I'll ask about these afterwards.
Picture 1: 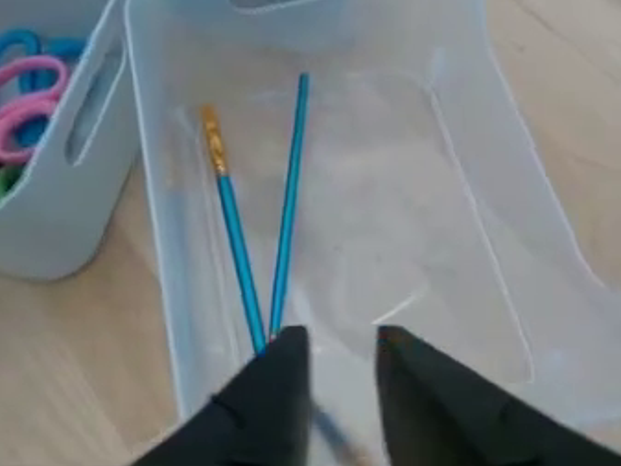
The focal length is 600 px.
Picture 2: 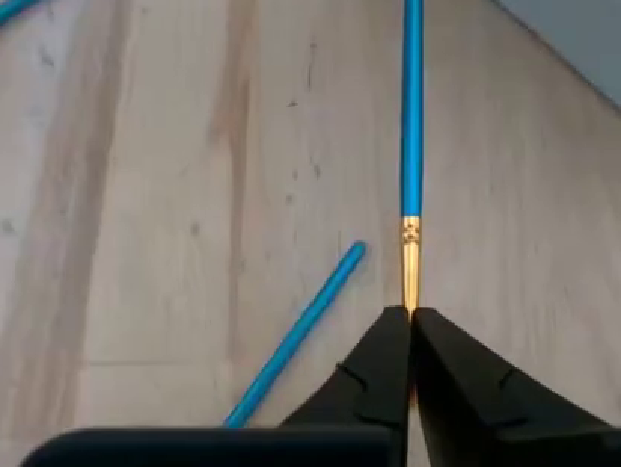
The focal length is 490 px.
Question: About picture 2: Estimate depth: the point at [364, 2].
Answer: Around 7.4 inches

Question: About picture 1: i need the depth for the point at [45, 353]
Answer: Around 9.8 inches

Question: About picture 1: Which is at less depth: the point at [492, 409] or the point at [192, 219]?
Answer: The point at [492, 409]

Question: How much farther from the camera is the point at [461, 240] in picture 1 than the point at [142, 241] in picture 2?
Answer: 3.9 inches

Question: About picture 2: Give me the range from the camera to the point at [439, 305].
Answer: Around 5.8 inches

